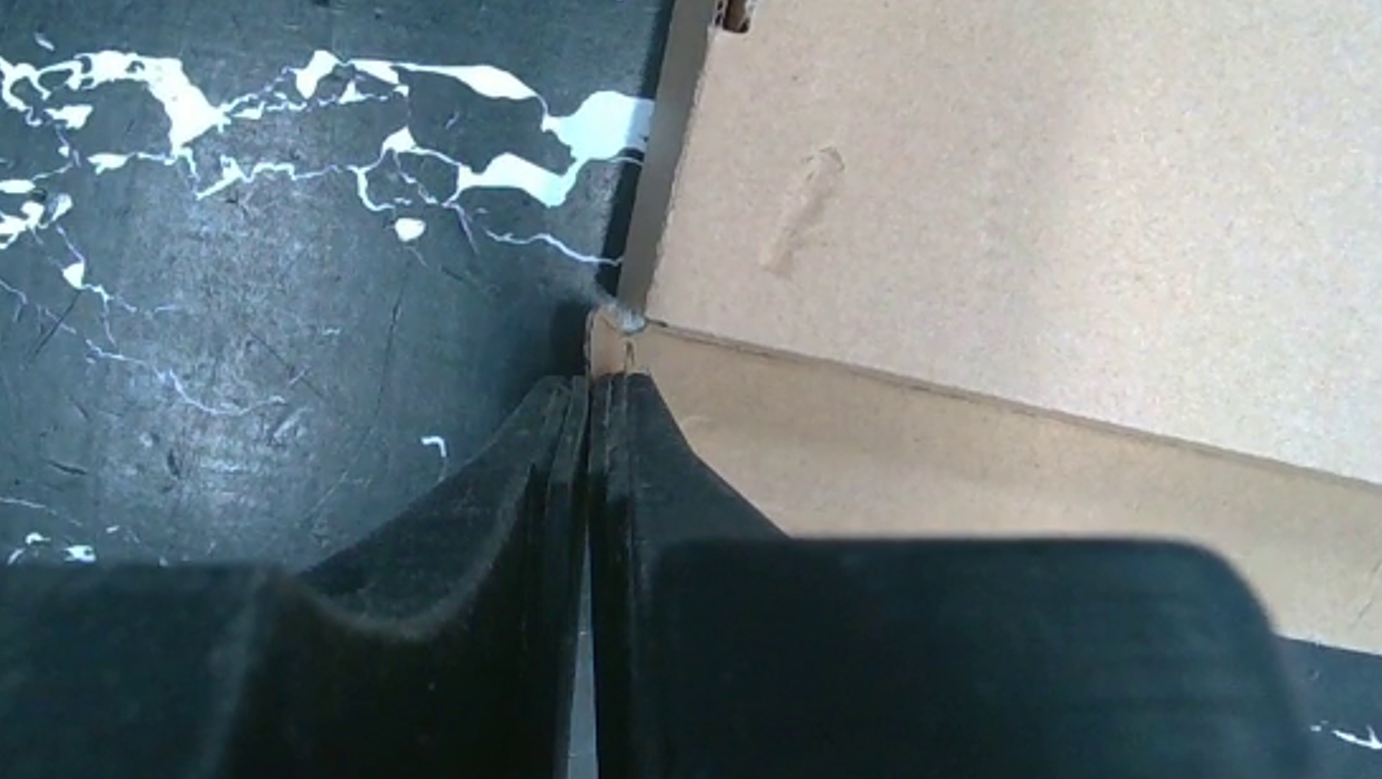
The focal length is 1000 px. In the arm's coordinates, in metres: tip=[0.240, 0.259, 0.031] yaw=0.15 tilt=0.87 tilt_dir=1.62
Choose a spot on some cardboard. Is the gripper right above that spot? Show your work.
Cardboard: pixel (1073, 128)
Where the gripper would land: (589, 395)
Gap right in the picture ~ 0.071 m
Gap up in the picture ~ 0.040 m
Picture right, in the arm's axes = (cos(yaw), sin(yaw)) = (cos(0.15), sin(0.15)) = (0.989, 0.149)
Picture up, in the arm's axes = (-sin(yaw), cos(yaw)) = (-0.149, 0.989)
Move = gap right * picture right + gap up * picture up = 0.071 * (0.989, 0.149) + 0.040 * (-0.149, 0.989) = (0.064, 0.050) m
Target = tip + move = (0.240, 0.259) + (0.064, 0.050) = (0.304, 0.309) m
Length of the move = sqrt(0.064**2 + 0.050**2) = 0.081 m
Lined up (within 0.02 m)? 0.081 >= 0.02, so no
